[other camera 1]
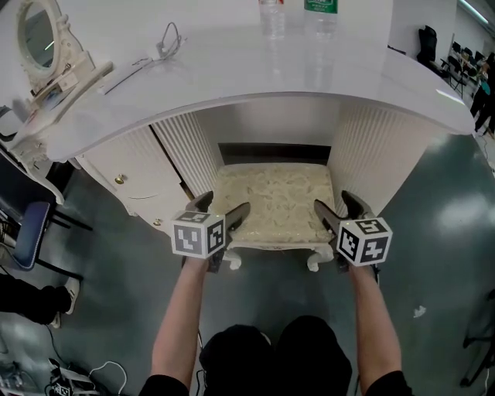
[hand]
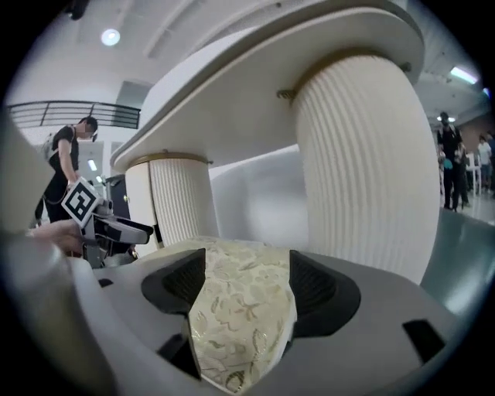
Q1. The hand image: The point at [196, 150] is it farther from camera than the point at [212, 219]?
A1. No

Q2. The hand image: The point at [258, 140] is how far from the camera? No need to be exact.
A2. 0.43 m

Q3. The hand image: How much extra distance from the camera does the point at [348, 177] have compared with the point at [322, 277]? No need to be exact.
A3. 0.08 m

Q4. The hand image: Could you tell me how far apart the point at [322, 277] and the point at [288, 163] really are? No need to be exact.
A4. 0.63 m

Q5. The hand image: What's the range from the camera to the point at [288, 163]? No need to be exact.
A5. 0.60 m

